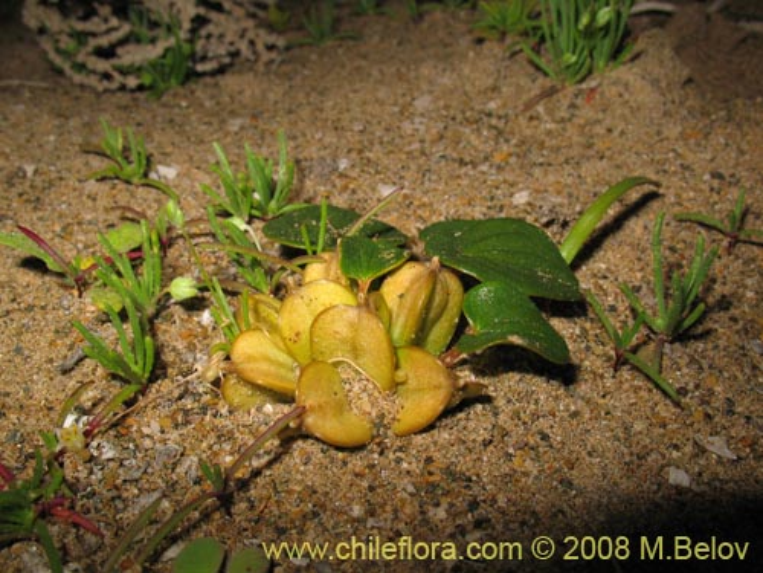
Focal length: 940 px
depth of the cluster of yellow capsules: 18 centimetres
length (the yellow seed capsule near (408, 300)): 2 centimetres
range to the green leaf near (504, 255): 20 centimetres
the cluster of yellow capsules breadth: 5 centimetres
